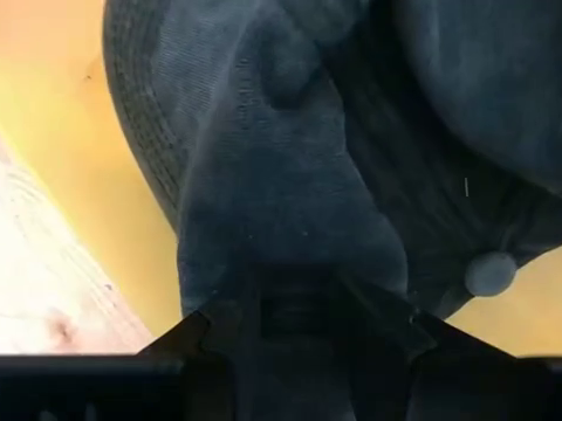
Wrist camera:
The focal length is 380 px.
The range from the camera to the point at (196, 226) is 109 millimeters.
Looking through the camera, the point at (286, 240) is about 108 millimeters away.
In this image, the depth of the point at (220, 283) is roughly 110 millimeters.
Of the point at (372, 292) and the point at (197, 336), the one with the larger depth is the point at (372, 292).
Going straight from the point at (196, 226) to the point at (372, 292) covers 52 millimeters.
A straight line from the point at (295, 283) to the point at (286, 240) would be 12 millimeters long.
